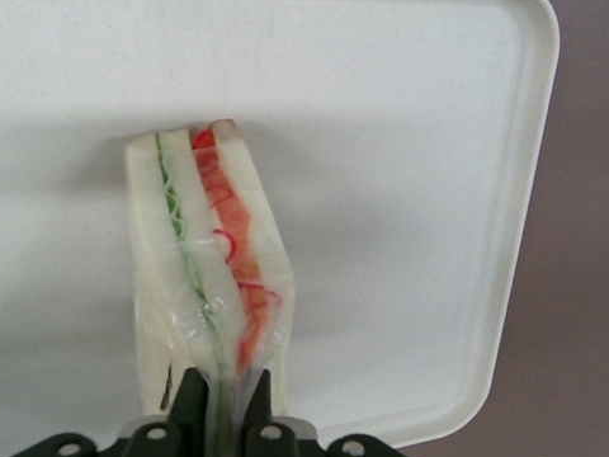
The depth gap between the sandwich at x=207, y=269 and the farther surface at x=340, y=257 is 4.0 inches.
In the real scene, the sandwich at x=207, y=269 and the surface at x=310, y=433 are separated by 2.6 inches, point to point.
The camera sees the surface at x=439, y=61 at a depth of 9.7 inches.
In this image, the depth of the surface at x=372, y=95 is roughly 9.5 inches.
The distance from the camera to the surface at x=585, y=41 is 10.8 inches.
